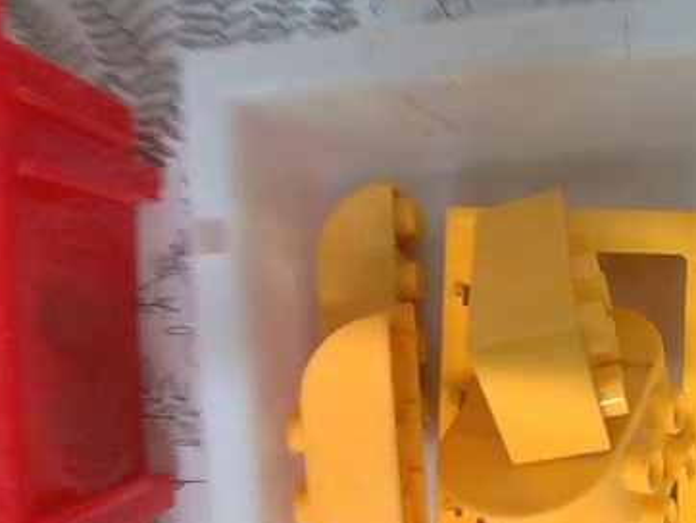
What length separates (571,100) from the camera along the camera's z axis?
0.482ft

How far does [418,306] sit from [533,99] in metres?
0.067

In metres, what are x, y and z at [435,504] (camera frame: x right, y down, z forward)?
(0.021, 0.059, 0.177)

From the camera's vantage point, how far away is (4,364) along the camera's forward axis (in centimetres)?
14.9

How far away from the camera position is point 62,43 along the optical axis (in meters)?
0.239

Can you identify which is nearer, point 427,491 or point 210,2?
point 427,491

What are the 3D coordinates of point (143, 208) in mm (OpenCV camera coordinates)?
(-61, -15, 228)

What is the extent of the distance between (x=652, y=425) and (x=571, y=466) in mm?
19

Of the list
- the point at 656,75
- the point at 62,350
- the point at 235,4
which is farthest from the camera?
the point at 235,4

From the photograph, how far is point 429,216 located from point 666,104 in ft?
0.223

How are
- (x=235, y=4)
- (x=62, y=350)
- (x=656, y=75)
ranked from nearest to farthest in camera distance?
(x=656, y=75)
(x=62, y=350)
(x=235, y=4)

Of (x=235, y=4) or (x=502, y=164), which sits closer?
(x=502, y=164)

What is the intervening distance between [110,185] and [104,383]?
0.052m

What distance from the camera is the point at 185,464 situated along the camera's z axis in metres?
0.221

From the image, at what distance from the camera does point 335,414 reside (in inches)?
5.82

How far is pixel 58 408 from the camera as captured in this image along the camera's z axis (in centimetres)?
16.9

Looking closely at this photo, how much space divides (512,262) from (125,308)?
0.118 metres

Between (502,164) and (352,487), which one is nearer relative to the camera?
(352,487)

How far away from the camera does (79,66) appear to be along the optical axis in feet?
0.779

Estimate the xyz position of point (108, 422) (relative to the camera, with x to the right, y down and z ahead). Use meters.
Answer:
(-0.063, 0.042, 0.197)

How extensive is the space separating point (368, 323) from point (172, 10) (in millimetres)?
134

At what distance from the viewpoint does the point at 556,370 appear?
5.10 inches

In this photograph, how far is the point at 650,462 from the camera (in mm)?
139
